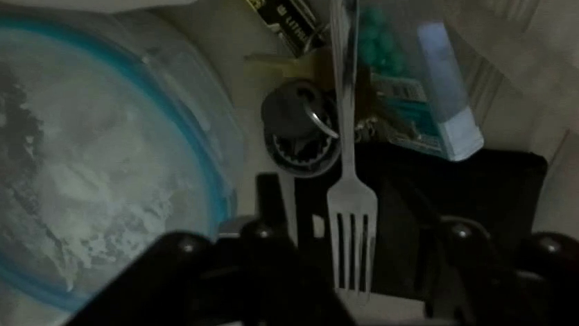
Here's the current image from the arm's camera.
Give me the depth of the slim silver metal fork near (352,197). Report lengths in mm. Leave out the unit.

255

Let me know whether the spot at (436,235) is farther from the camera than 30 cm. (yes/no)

No

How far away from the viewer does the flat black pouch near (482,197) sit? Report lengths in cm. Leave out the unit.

25.4

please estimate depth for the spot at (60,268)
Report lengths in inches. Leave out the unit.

10.2

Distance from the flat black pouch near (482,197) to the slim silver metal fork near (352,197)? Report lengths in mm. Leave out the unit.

61

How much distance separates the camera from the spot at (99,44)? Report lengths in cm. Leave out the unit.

18.1

